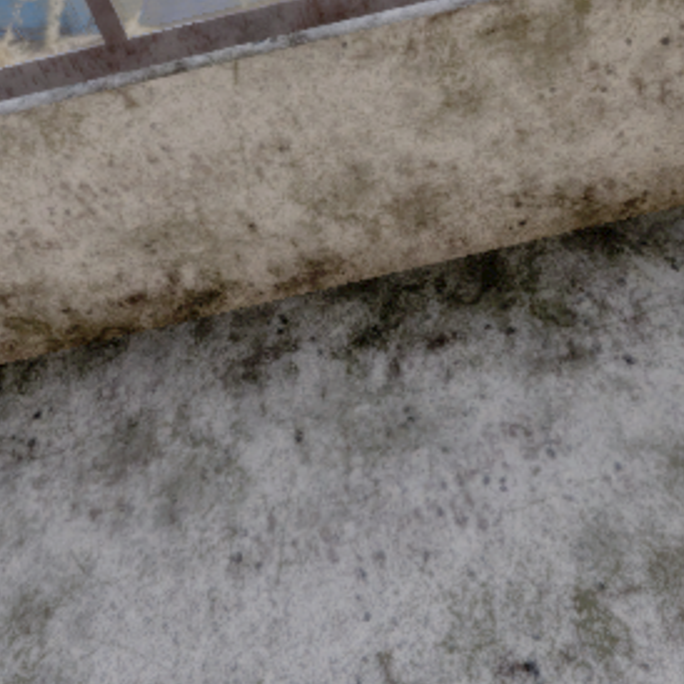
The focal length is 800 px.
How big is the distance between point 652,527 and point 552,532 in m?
0.21

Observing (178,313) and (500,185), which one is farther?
(178,313)

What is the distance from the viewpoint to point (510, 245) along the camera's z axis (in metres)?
2.32

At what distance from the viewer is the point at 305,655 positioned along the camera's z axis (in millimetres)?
1779

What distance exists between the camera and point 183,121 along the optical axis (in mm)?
1919

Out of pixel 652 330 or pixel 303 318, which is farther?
pixel 303 318

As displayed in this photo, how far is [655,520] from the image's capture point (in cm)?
175

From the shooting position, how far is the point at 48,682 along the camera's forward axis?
189 cm

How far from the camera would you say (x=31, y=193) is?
2.05 meters

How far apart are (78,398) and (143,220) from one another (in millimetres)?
550

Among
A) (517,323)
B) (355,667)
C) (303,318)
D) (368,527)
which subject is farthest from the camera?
(303,318)

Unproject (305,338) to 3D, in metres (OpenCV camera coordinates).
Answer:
(-0.10, -0.03, 2.30)

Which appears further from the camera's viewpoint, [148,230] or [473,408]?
[148,230]

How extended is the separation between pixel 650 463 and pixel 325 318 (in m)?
0.95

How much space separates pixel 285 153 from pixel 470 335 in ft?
2.26

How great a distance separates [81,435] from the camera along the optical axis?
2.28 meters

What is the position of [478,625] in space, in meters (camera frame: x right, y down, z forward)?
(0.28, 0.54, 1.72)

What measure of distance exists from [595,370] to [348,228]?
76 centimetres

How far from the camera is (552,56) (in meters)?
1.84

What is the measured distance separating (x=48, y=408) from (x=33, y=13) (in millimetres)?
13299

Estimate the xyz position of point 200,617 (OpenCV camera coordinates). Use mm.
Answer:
(-288, 555, 1885)

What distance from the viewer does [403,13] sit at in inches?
69.6

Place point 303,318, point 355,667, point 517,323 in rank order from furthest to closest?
point 303,318 → point 517,323 → point 355,667
